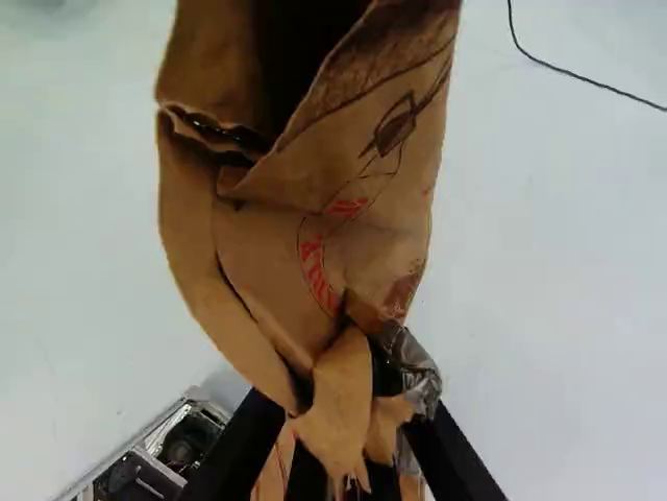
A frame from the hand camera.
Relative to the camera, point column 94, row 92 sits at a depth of 81.9 cm.
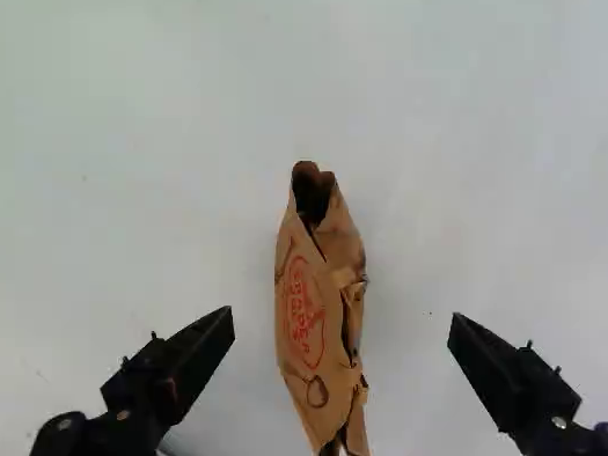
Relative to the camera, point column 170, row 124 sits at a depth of 69.3 cm.
